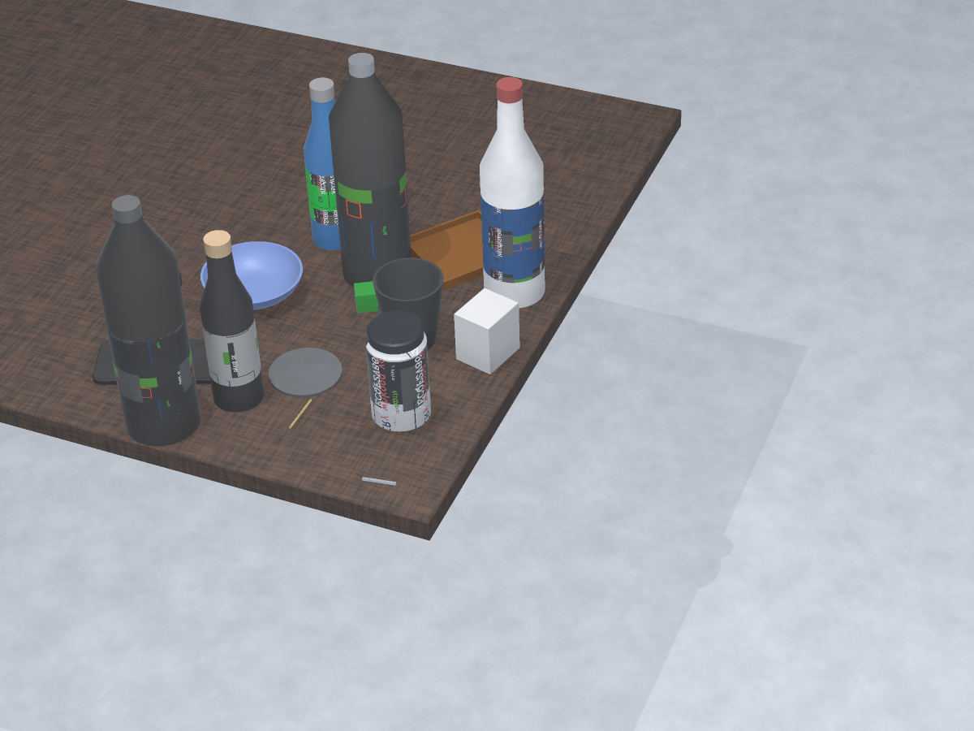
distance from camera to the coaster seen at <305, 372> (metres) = 2.48
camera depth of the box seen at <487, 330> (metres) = 2.43
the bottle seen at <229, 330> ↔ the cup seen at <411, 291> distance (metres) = 0.27
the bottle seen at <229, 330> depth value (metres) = 2.35
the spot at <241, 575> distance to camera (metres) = 3.13
